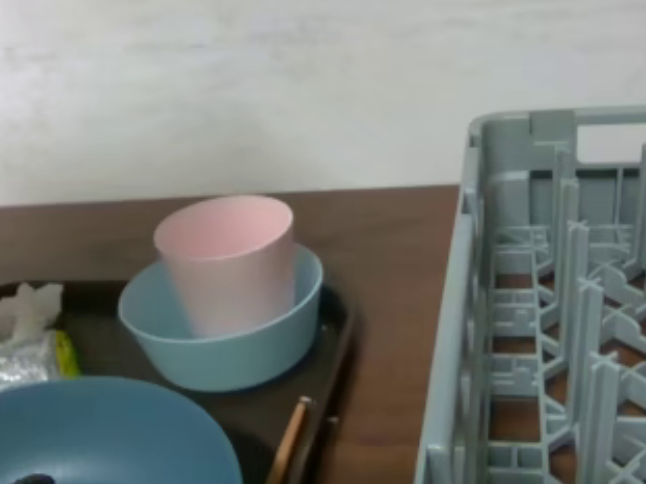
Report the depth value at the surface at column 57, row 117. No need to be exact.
Estimated at 0.65 m.
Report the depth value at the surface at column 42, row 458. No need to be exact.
Estimated at 0.33 m.
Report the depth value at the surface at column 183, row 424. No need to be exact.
Estimated at 0.30 m.
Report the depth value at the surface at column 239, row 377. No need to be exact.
Estimated at 0.37 m.
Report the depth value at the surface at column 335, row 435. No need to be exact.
Estimated at 0.34 m.
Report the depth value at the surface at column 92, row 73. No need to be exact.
Estimated at 0.63 m.
